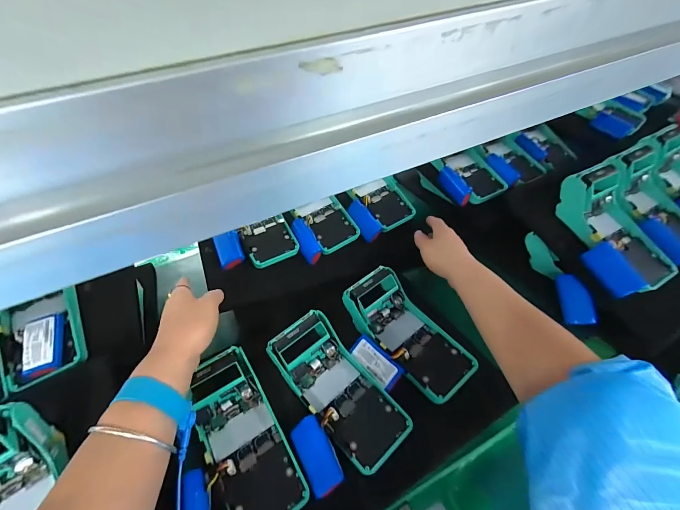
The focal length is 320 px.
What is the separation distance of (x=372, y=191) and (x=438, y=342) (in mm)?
285

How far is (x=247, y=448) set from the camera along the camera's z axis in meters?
0.338

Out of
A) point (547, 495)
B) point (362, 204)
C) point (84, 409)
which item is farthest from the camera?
point (362, 204)

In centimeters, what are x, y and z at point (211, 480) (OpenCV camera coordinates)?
(-12.5, 22.0, 31.3)

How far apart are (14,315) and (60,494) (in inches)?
12.71

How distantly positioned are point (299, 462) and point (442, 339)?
0.217m

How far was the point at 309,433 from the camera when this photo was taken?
1.102ft

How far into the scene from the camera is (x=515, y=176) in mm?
558

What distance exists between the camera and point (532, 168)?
61.5 cm

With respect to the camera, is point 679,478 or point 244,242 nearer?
point 679,478

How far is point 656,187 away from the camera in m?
0.499

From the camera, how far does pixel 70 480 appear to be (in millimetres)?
211

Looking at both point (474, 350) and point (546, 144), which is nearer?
point (474, 350)

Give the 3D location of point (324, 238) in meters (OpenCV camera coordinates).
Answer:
(-0.024, -0.027, 0.510)

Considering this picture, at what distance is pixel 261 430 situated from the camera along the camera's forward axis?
0.349 meters

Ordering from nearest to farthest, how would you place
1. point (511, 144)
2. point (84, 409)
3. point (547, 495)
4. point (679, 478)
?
point (679, 478) → point (547, 495) → point (84, 409) → point (511, 144)

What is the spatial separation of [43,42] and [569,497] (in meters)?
0.313

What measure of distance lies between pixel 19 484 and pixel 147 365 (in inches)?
5.64

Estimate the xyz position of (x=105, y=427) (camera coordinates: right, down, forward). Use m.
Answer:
(-0.180, 0.133, 0.247)

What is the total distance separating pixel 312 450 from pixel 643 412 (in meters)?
0.271

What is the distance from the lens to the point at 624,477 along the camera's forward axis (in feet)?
0.601

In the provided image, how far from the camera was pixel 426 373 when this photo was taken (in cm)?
38.1

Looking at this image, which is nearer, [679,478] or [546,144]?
[679,478]
